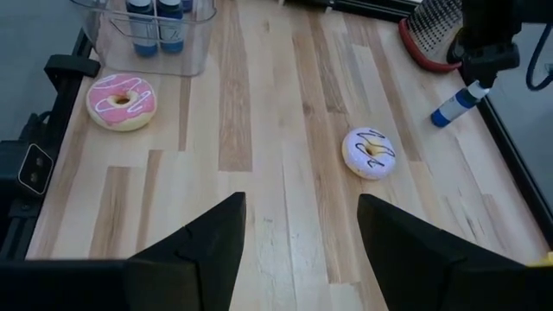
To swap the blue-capped bottle seen at (175,40) and the white donut seen at (367,150), which way should someone at the camera slide the blue-capped bottle seen at (175,40), left or right?
=> right
If the arm reached for the image centre instead of the pink donut seen at (122,104), which way would it need to shift to reach the pink donut seen at (122,104), left or right?
=> left
Starting a slow downward pan at the top of the picture, which would a viewer see before the other: the pink donut seen at (122,104) or the blue-capped bottle seen at (175,40)?
=> the blue-capped bottle
Which way would a fan aimed from the blue-capped bottle seen at (175,40) at the white donut seen at (367,150) push the air, right or left as seen by the camera?
=> right
If a plan requires the pink donut seen at (122,104) to be right of the gripper in the camera view, is that requirement met?
=> no
With y measured upward from the image's bottom edge, is the y of the blue-capped bottle seen at (175,40) less than the y of the white donut seen at (367,150)?
=> no
